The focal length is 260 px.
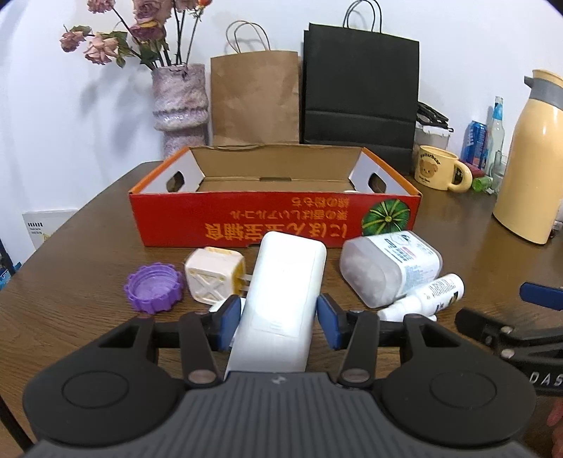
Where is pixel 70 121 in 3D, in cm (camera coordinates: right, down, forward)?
(-67.2, -36.3, 58.2)

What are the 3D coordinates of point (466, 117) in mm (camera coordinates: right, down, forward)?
(556, -347, 577)

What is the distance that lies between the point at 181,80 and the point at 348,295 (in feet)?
1.69

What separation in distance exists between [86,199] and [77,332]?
76.7 centimetres

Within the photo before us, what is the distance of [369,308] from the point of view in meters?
0.21

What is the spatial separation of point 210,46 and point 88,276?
22.94 inches

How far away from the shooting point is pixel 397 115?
492 millimetres

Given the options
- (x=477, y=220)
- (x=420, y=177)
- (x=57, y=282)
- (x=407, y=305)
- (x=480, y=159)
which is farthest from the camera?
(x=480, y=159)

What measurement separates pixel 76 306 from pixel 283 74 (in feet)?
1.86

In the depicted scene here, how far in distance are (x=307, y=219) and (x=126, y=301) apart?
0.20 meters

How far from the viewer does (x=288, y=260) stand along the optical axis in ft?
0.49

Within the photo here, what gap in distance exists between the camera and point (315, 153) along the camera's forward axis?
457 millimetres

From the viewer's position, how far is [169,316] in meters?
0.20

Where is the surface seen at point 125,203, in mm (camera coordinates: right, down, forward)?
(-272, -55, 405)

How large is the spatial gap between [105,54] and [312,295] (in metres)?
0.56

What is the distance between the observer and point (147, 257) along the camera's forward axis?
277 millimetres

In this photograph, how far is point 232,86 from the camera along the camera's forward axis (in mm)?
526

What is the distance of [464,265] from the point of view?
0.872 ft

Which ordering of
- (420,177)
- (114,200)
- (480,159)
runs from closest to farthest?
(114,200) → (420,177) → (480,159)

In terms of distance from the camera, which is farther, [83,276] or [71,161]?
[71,161]

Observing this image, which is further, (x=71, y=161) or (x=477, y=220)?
(x=71, y=161)

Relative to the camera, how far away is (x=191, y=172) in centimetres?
43.1
